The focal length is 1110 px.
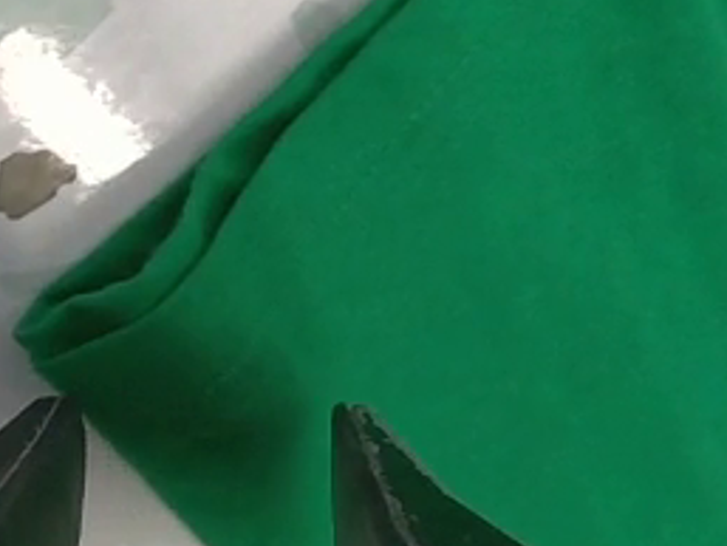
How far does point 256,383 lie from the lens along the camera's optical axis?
16.6 centimetres

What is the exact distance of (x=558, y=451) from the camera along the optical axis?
0.198m

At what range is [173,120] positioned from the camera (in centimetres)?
15.5

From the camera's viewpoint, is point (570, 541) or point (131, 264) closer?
point (131, 264)

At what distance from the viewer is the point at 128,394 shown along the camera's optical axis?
0.510 feet

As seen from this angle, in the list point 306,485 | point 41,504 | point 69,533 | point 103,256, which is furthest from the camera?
point 306,485

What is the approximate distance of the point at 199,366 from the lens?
0.161 meters

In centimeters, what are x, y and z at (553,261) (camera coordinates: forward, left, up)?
(18.8, -3.1, 0.2)

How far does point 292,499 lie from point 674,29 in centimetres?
10.0

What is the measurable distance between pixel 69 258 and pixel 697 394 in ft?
0.394

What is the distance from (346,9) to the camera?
164mm

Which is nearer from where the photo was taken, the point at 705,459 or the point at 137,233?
the point at 137,233

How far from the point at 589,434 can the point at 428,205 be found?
5.5 cm

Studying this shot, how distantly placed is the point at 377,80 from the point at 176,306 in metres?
0.045

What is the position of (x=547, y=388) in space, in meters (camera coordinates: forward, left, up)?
(0.193, -0.031, -0.020)

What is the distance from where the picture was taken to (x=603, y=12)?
0.589ft

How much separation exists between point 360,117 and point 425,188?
0.65 inches

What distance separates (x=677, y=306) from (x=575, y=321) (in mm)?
22

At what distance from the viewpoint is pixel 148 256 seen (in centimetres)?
15.5

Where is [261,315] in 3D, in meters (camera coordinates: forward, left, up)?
(0.165, 0.015, -0.006)

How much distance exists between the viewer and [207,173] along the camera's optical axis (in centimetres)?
15.5

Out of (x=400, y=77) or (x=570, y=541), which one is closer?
(x=400, y=77)

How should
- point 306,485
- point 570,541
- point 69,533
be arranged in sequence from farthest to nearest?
1. point 570,541
2. point 306,485
3. point 69,533
